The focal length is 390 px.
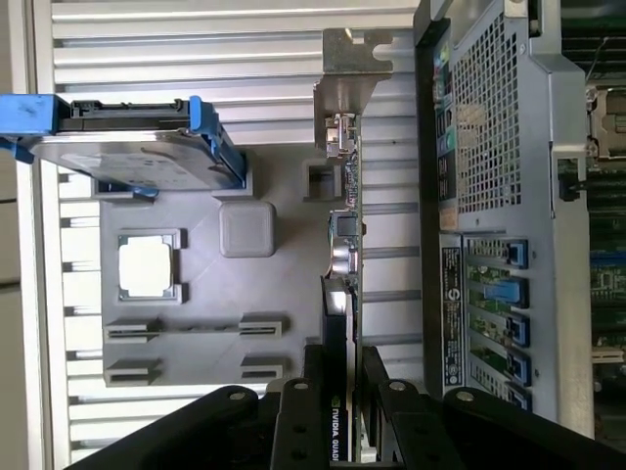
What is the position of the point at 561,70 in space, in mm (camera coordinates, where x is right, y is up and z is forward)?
(116, 79, 178)

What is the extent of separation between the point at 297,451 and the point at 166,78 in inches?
13.65

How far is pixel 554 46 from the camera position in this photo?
7.53 inches

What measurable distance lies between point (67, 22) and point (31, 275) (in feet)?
0.747

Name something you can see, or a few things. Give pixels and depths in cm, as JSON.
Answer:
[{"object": "silver end bracket", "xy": [348, 70], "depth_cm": 13.5}, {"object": "card", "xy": [342, 245], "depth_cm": 16.2}]

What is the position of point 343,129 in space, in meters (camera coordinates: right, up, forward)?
(0.013, 0.048, 0.169)

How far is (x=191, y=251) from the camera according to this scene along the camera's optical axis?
335 millimetres

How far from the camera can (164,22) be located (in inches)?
13.49

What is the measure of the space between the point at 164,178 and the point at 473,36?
0.234 metres

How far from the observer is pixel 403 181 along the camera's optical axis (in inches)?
13.62

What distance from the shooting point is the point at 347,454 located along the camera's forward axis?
0.498 ft

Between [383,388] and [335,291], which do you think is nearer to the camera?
[383,388]

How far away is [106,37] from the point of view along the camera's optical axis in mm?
342

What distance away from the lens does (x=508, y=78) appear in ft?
0.696

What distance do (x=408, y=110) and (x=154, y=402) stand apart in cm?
34.7

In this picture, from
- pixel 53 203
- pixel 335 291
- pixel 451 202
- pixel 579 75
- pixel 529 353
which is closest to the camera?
pixel 335 291

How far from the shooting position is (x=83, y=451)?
0.344 m

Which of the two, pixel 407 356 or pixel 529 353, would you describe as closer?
pixel 529 353
